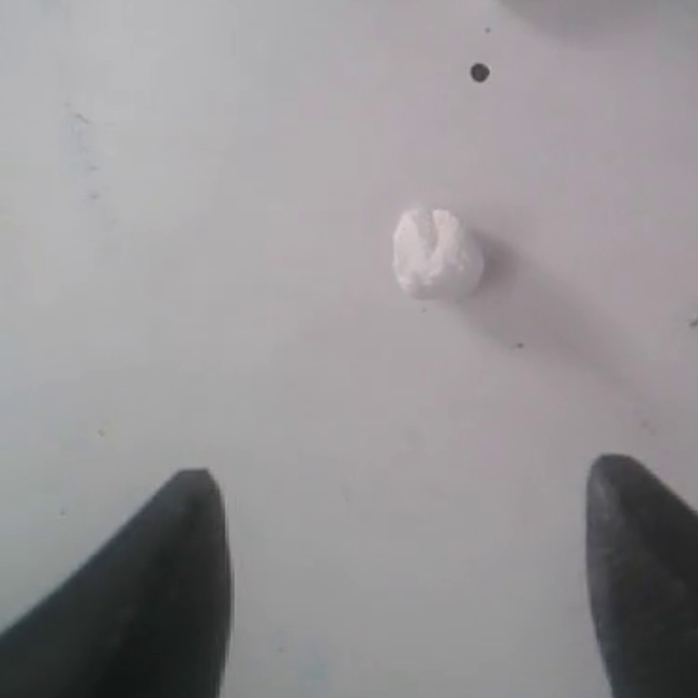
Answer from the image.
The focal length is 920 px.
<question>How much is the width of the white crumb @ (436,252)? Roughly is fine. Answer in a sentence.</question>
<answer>To fit around the white crumb @ (436,252), the fingers should spread 2 cm.</answer>
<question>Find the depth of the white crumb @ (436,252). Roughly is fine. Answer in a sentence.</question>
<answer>The depth of the white crumb @ (436,252) is 20 cm.</answer>
